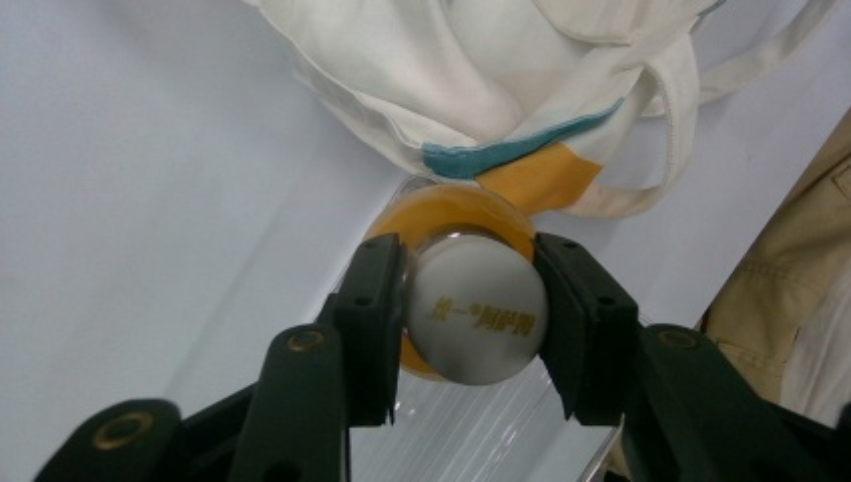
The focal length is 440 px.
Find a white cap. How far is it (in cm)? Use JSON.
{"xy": [476, 316], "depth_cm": 8.8}
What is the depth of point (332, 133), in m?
0.27
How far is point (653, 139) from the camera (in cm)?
27.9
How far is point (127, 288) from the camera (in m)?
0.27
